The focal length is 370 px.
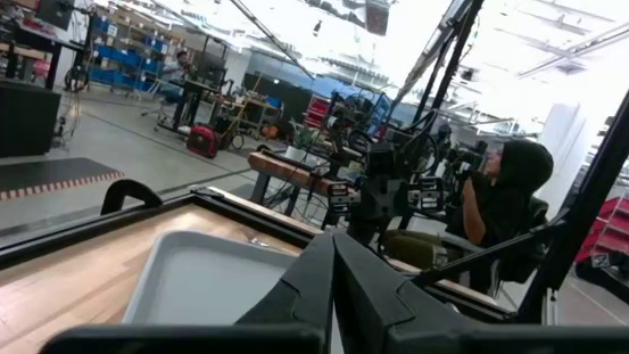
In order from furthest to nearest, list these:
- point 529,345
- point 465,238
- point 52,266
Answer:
point 465,238 → point 52,266 → point 529,345

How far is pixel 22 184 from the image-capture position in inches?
99.50

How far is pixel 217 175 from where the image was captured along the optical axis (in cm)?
458.0

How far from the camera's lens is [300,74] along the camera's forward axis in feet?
18.879

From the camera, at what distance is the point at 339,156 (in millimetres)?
2030

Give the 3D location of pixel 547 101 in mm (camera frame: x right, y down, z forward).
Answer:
(3110, -1000, 5020)

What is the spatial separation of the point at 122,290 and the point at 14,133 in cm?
332.9

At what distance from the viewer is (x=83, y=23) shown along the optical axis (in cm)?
396.0

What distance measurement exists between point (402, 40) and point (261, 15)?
212.6cm

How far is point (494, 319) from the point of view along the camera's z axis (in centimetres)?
73.4

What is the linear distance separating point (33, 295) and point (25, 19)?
4138 mm

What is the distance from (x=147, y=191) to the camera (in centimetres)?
65.5

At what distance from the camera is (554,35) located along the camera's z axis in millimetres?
4652

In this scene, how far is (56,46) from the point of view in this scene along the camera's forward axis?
11.693 feet

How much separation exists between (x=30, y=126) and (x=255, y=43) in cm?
349.5

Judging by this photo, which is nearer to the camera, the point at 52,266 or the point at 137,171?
the point at 52,266

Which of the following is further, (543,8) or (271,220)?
(543,8)

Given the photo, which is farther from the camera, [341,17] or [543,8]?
[341,17]

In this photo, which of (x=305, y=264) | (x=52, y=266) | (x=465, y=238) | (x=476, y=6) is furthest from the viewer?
(x=465, y=238)

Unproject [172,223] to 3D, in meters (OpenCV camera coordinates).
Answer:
(-0.261, 0.086, 0.662)

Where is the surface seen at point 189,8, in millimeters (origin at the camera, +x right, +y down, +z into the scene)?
(-1940, -2602, 5674)

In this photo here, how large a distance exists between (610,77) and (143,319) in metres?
5.811

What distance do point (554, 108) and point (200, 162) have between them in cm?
476.6
